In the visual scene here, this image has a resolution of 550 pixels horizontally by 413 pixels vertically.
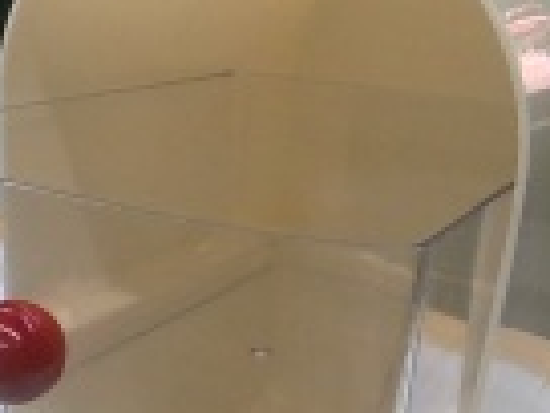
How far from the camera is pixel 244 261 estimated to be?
0.134 metres

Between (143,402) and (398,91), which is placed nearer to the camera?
(143,402)

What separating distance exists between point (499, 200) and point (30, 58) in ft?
0.408

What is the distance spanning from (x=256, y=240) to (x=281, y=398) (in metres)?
0.026

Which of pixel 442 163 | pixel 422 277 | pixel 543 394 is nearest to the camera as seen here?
pixel 422 277

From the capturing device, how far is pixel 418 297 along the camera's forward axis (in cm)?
13.1

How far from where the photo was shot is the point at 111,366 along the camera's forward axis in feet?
0.477

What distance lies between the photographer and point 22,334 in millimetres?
138

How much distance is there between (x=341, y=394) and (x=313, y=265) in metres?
0.021

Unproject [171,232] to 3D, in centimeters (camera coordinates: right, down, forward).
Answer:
(-1.6, 0.4, 13.6)

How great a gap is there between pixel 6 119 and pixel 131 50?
0.052 m

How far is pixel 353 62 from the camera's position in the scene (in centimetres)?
33.8

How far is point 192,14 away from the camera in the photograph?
27.4 cm

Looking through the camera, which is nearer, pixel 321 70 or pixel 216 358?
pixel 216 358

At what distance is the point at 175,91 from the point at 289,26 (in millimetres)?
69

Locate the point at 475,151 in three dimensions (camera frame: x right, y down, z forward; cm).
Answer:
(6.7, -1.9, 31.8)

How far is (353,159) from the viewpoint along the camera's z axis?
1.094 feet

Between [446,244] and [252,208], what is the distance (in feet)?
0.635

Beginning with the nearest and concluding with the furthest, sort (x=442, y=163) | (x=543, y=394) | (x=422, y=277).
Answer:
(x=422, y=277)
(x=543, y=394)
(x=442, y=163)

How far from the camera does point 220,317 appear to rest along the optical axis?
0.451 ft

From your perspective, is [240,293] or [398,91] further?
[398,91]

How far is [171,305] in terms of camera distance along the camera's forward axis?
0.139m

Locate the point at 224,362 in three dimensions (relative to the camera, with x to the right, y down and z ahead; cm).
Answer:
(-0.8, 2.5, 13.9)
